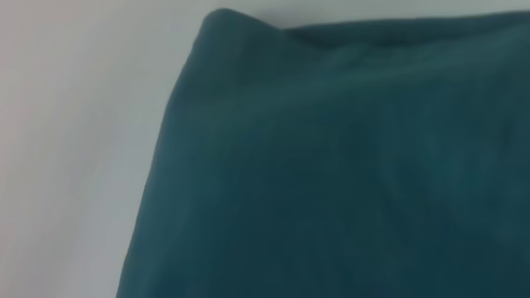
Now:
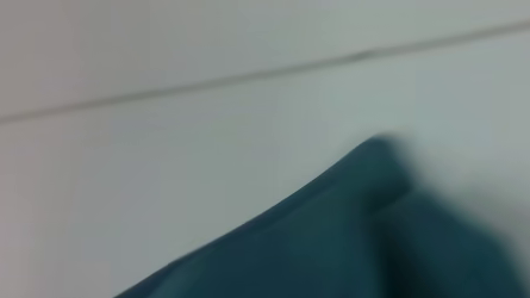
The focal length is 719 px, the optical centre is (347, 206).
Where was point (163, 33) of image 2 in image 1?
out of view
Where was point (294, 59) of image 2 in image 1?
out of view
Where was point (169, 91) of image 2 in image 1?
out of view
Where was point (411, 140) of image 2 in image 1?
out of view
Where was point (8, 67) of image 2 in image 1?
out of view
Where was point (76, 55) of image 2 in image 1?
out of view
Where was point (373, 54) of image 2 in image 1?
out of view
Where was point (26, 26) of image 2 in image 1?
out of view
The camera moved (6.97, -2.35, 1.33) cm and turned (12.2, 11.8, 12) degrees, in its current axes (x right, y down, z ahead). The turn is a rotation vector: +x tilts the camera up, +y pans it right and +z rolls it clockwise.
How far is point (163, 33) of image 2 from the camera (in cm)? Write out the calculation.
In image 1: out of view, so can't triangulate
Depth ≈ 37.3 cm
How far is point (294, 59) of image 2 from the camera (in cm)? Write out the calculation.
In image 1: out of view, so can't triangulate
Depth ≈ 33.8 cm
